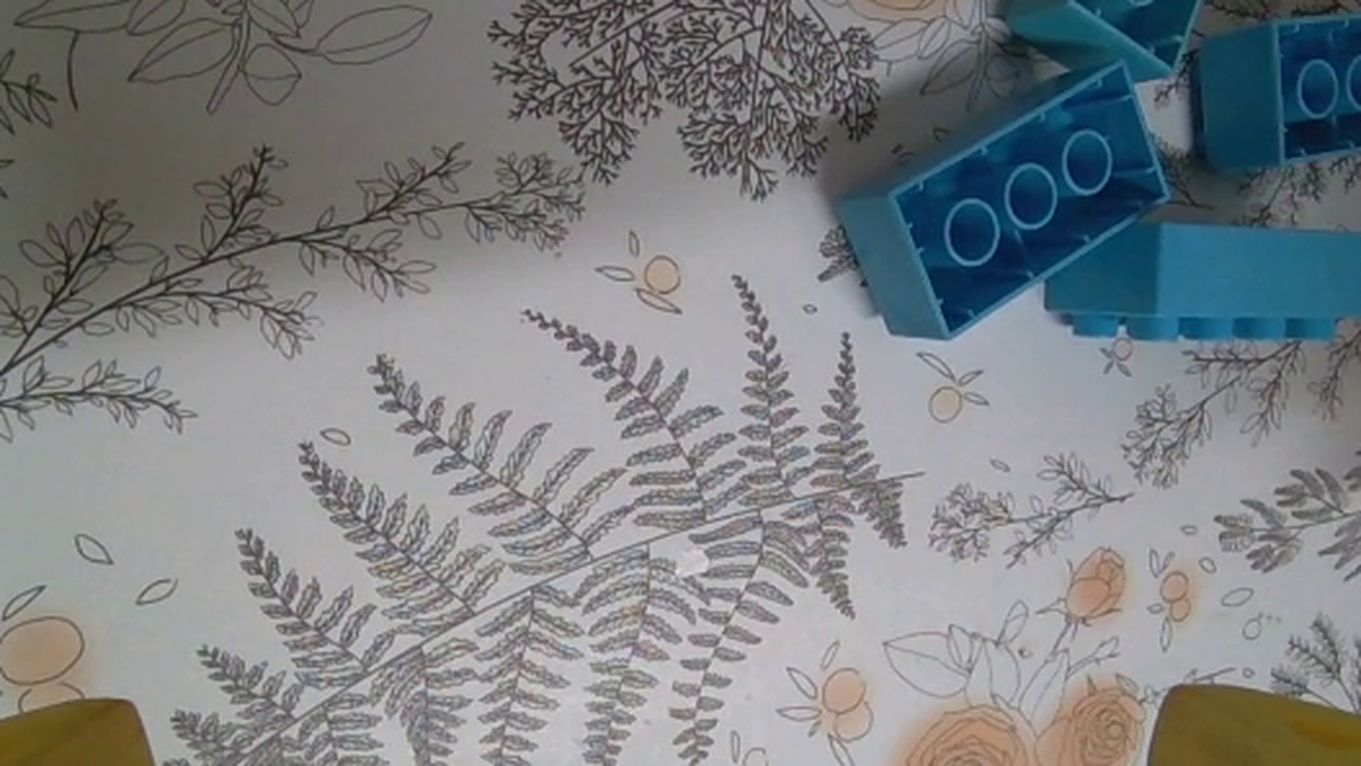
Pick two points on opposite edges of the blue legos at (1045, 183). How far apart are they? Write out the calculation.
True size ~ 6.7 cm
Endpoints: (870, 282), (1142, 129)
Size in the image = sqrt((1142 - 870)**2 + (282 - 129)**2) = 312 px
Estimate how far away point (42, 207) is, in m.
0.158
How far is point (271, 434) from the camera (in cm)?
17.3
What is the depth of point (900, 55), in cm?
21.1
